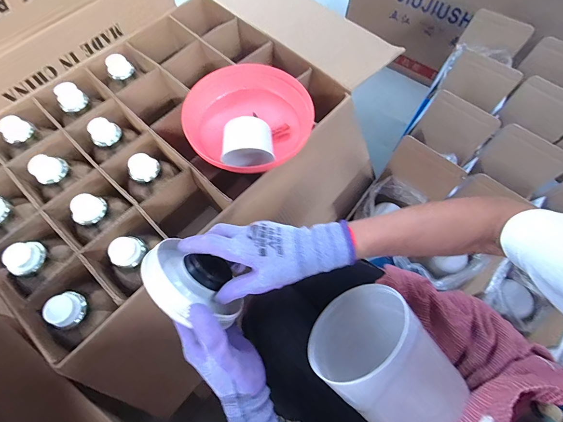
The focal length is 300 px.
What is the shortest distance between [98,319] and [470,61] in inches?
35.79

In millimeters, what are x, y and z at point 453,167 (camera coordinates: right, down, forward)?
(316, -81, 546)

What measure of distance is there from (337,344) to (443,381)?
0.402 feet

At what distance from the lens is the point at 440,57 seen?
106.6 centimetres

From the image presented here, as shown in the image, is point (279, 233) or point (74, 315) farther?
point (74, 315)

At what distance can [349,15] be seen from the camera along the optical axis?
44.56 inches

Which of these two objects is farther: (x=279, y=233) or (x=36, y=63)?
(x=36, y=63)

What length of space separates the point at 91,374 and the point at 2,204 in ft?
1.080

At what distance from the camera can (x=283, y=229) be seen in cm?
33.7

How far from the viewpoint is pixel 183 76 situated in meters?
0.678

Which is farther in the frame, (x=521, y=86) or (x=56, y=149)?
(x=521, y=86)

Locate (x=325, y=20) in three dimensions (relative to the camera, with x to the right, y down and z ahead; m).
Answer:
(0.112, -0.485, 0.758)

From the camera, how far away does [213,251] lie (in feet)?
1.047

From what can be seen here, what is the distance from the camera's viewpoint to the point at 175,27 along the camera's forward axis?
723mm

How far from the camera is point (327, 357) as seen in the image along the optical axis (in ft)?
1.245

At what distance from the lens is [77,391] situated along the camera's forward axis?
44.6 cm

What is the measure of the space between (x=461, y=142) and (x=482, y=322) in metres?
0.404

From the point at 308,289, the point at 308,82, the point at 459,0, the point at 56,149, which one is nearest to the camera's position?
the point at 308,289

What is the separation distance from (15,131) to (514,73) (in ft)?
3.344

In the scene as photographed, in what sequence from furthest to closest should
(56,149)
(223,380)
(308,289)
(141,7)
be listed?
(141,7) > (56,149) > (308,289) > (223,380)

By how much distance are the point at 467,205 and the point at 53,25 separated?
2.951 ft

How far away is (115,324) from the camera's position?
1.531 ft

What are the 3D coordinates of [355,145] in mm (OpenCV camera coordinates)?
(169, -149, 676)
